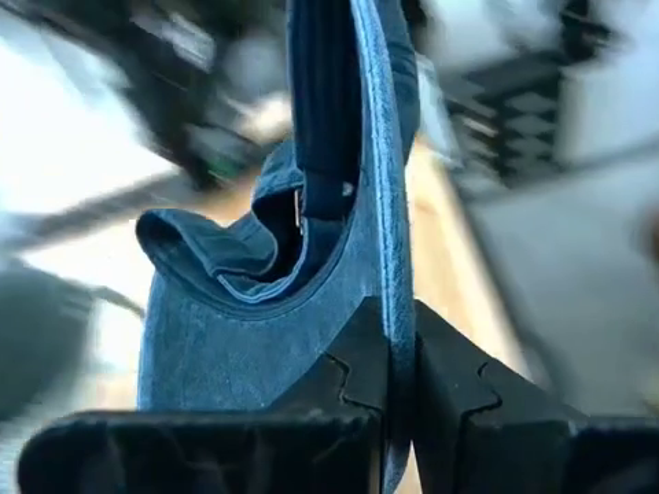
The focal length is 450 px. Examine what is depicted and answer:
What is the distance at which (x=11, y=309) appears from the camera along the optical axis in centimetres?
37.0

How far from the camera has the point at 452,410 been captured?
63 mm

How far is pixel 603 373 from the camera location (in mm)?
1203

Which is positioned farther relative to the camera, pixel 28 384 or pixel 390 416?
pixel 28 384

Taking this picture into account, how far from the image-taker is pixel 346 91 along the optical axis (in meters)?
0.13

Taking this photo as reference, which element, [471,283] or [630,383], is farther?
[630,383]

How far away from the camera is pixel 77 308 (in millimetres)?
420

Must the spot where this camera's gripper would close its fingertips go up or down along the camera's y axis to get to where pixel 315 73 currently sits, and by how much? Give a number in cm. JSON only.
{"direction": "up", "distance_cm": 6.9}

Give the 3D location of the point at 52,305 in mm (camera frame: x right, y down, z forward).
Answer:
(-239, 51, 395)

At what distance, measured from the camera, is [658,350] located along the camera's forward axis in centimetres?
118.5

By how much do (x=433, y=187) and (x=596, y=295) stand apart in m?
1.07

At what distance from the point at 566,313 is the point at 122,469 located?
60.61 inches

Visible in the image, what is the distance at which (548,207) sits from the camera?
1.62 m

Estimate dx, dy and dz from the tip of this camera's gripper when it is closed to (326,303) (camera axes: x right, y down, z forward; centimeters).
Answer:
(-1.7, -0.3, 2.7)

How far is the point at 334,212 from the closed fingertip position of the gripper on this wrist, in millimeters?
48

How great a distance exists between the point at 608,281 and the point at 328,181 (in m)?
1.53

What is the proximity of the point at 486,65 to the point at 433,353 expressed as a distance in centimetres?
70.2

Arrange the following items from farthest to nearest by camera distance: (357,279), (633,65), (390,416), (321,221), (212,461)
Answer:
(633,65) > (321,221) > (357,279) > (390,416) > (212,461)

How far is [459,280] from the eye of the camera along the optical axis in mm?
491

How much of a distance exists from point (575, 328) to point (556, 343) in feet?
0.26

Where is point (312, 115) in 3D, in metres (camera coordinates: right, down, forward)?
(-0.005, -0.039, 0.132)

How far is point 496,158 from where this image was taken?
2.423 feet

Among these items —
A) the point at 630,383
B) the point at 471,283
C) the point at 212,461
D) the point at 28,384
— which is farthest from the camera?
the point at 630,383

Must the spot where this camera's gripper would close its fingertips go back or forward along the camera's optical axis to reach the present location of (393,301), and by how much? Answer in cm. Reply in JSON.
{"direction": "back", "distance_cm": 2.4}

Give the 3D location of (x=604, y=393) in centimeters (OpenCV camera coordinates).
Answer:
(75.4, 40.1, 116.9)

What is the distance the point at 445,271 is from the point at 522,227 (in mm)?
1248

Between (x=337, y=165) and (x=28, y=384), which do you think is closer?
(x=337, y=165)
